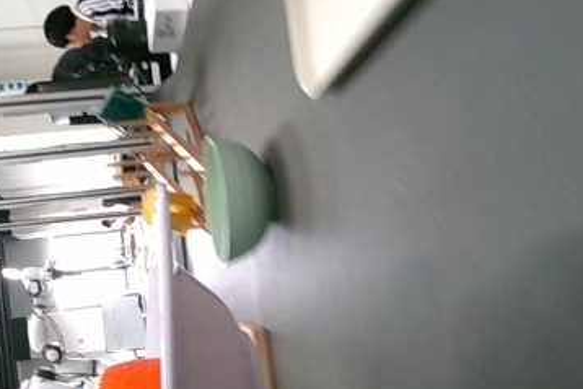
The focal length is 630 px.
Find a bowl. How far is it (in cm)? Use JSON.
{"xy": [240, 186], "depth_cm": 60.3}
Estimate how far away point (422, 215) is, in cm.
32.8
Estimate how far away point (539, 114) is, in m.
0.230
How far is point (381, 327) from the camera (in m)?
0.399
